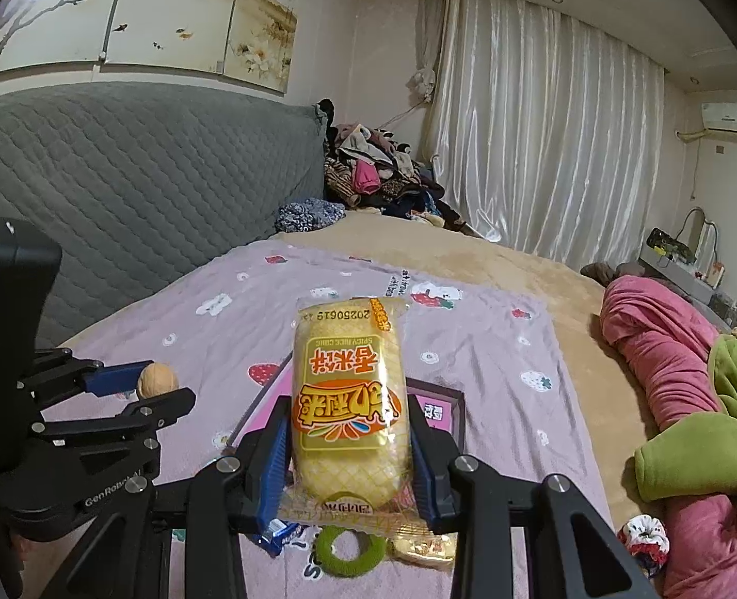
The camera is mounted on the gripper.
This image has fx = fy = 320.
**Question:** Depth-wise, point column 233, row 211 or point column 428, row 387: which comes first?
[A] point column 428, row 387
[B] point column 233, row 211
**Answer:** A

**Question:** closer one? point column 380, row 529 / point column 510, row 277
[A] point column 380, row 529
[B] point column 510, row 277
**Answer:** A

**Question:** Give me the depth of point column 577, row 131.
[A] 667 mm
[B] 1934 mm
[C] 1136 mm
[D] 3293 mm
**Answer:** B

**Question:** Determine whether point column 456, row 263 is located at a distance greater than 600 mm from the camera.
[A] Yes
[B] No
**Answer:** A

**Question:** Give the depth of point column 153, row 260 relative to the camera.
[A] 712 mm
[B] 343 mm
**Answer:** A

